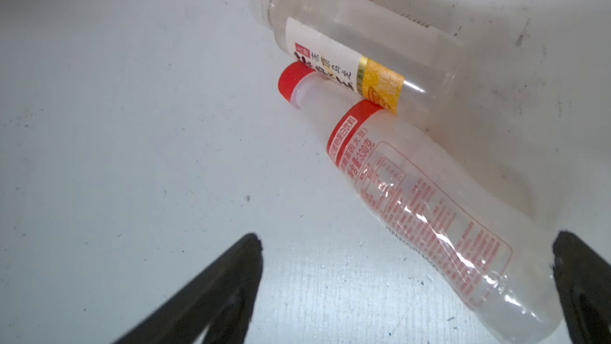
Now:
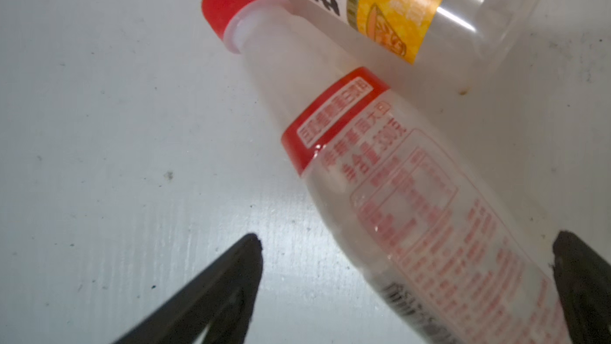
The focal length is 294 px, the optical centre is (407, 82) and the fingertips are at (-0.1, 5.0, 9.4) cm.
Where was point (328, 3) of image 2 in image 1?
[347, 85]
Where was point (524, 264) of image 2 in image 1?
[455, 214]
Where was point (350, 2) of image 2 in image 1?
[358, 85]
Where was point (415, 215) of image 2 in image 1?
[382, 192]
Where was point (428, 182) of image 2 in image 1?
[386, 174]
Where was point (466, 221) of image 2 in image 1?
[410, 193]
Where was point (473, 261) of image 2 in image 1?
[417, 215]
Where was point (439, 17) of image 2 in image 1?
[403, 90]
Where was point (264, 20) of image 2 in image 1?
[311, 86]
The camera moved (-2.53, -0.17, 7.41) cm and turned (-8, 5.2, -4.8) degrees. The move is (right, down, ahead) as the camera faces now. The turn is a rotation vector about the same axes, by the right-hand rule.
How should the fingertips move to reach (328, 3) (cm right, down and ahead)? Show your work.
Match in image 1: (347, 85)
Lens distortion: small, but non-square pixels can throw off triangulation
Depth ≈ 10.5 cm
Right of the camera = (x - centre x) · depth / focal length = (328 - 407) · 10.5 / 294 = -2.8 cm
Down from the camera = (y - centre y) · depth / focal length = (3 - 82) · 10.5 / 294 = -2.8 cm
From the fingertips = (right, down, depth) - fingertips = (-2.8, -2.8, 10.5) - (-0.1, 5.0, 9.4) = (-2.7, -7.8, 1.1) cm
Between the fingers? no
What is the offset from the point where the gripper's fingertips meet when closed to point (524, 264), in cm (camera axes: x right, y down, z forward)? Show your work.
Match in image 1: (455, 214)
Lens distortion: small
With the camera's turn undone = (455, 214) rotated by (8, -5.2, 4.8) degrees = (417, 169)
Disparity in x = 417 - 524 = -107 px
Pixels from centre = 417 - 407 = 10 px
Depth = (focal length · move right - pixels from centre · move ahead) / disparity = (294 · (-2.53) - 10 · 7.41) / (-107) = (-743.82 - 74.1) / (-107) = -817.92 / (-107) = 7.6 cm
Right of the camera ≈ 3.0 cm
Down from the camera ≈ 4.4 cm
From the fingertips = (right, down, depth) - fingertips = (3.0, 4.4, 7.6) - (-0.1, 5.0, 9.4) = (3.1, -0.6, -1.8) cm
Between the fingers? maybe
